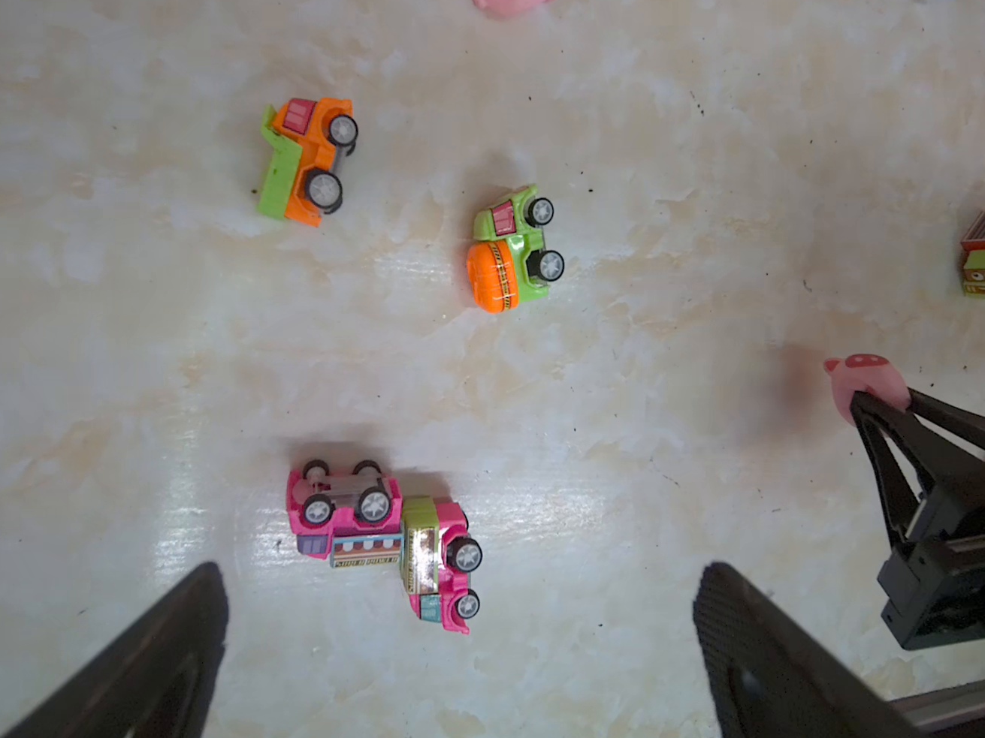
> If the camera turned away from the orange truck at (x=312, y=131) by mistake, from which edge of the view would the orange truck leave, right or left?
left
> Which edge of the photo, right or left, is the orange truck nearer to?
left
